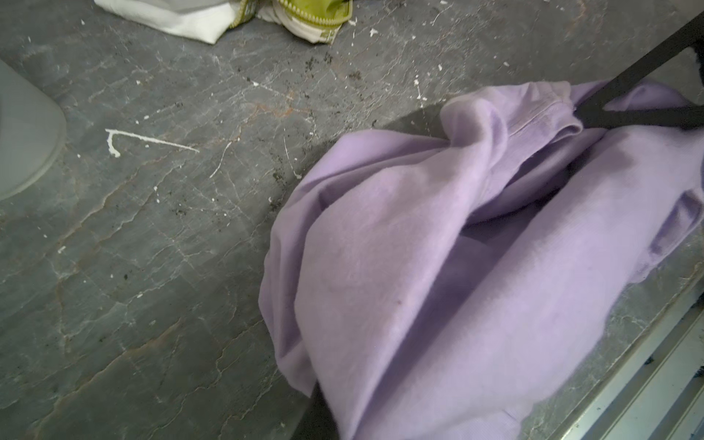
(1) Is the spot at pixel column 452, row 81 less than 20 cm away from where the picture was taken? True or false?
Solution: false
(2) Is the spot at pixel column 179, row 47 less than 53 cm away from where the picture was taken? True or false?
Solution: true
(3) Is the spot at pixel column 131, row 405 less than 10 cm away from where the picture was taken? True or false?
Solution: false
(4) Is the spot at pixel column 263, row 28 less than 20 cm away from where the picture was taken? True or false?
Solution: false
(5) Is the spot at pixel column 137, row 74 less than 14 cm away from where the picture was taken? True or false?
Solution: false
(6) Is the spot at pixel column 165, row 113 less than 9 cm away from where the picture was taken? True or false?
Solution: false
